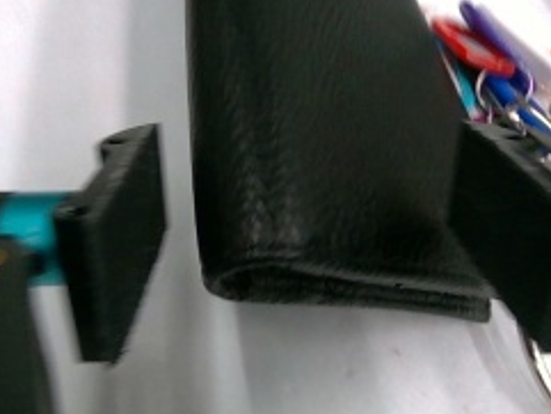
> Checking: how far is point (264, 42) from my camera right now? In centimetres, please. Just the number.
10.7
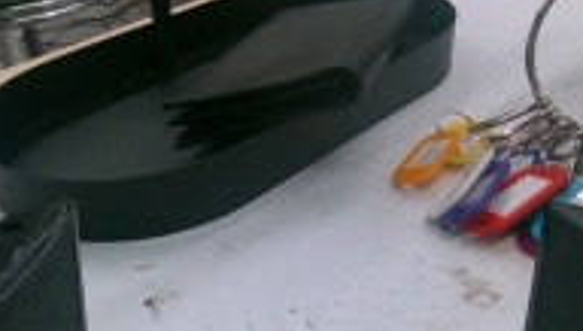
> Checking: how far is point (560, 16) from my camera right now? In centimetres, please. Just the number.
47.3
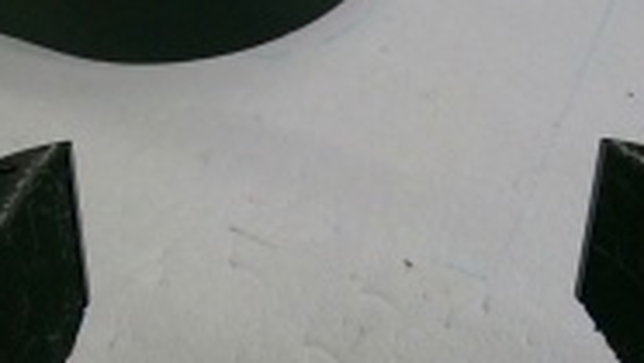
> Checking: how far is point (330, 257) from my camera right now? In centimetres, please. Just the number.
18.6
